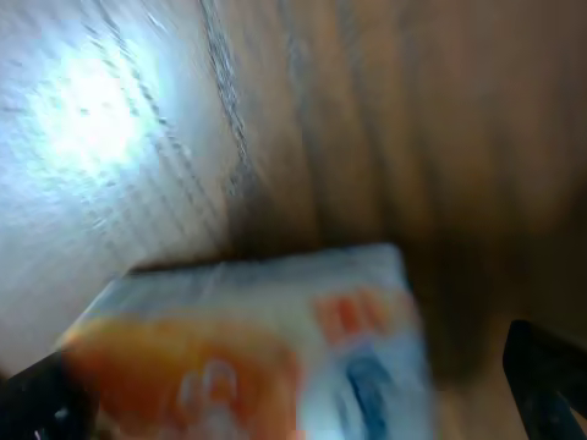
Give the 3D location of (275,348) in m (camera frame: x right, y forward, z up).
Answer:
(-0.003, 0.075, -0.024)

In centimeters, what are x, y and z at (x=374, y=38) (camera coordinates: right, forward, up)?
(1.5, 7.5, 3.4)

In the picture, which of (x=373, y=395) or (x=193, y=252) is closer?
(x=373, y=395)

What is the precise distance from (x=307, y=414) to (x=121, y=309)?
4.6cm

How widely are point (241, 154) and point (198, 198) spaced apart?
15 mm

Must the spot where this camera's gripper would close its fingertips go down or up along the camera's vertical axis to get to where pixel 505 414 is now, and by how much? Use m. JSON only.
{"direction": "down", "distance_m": 0.021}

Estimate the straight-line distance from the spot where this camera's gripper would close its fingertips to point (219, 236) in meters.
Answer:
0.035

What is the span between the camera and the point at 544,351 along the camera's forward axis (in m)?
0.079

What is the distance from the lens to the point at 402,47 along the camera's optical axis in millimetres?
75

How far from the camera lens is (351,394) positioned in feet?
0.239

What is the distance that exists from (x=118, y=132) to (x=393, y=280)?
6.8 centimetres

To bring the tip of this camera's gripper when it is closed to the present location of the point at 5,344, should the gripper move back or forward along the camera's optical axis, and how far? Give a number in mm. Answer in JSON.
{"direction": "forward", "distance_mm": 26}

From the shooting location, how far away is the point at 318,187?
89 mm

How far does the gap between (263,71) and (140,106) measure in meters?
0.028

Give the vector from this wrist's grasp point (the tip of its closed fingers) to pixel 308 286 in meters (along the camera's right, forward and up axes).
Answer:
(0.004, -0.013, 0.021)

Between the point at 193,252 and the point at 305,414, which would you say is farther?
the point at 193,252

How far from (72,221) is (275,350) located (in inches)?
2.46

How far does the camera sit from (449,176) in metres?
0.085

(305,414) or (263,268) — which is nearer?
(305,414)

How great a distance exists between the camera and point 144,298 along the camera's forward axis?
9.0 cm

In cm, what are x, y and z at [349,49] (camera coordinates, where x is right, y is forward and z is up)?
(1.1, 7.6, 3.3)

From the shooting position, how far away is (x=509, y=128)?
7.9 cm

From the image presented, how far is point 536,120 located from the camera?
78mm

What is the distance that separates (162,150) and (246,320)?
4.2 centimetres

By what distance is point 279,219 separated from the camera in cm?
9.3
